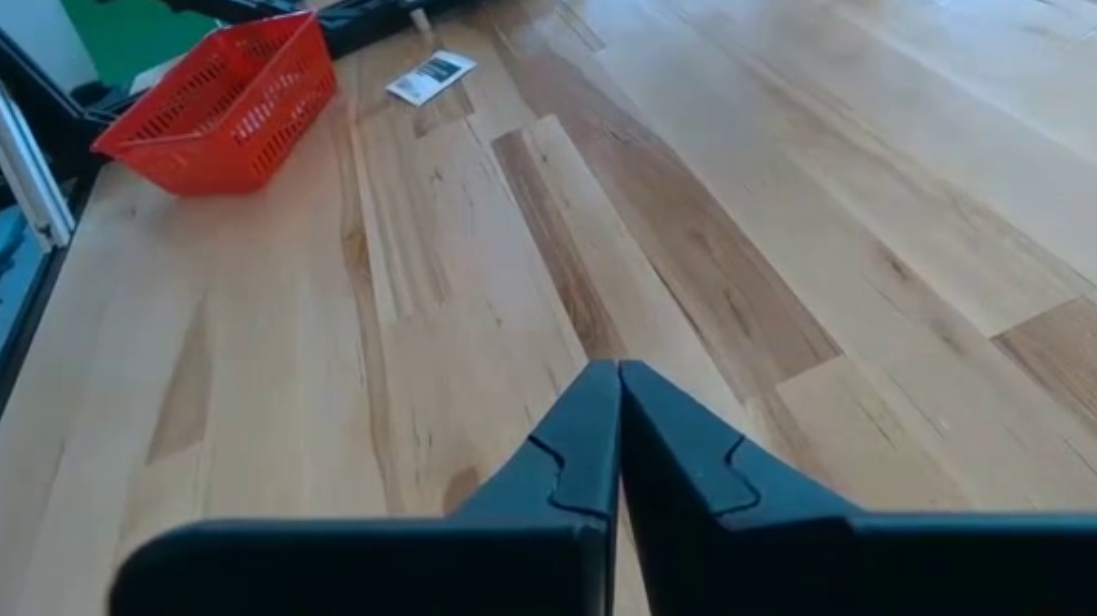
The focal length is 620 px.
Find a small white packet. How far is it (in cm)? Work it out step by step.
Location: (445, 65)
Opposite edges: (402, 97), (461, 55)
Apparent size = sqrt((461 - 402)^2 + (97 - 55)^2) = 72 px
Physical size ≈ 5.7 cm
Depth = focal length * physical size / apparent size = 620 * 5.7 / 72 = 49.1 cm
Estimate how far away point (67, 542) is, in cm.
27.6
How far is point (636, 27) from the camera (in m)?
0.428
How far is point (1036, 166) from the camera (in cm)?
25.9
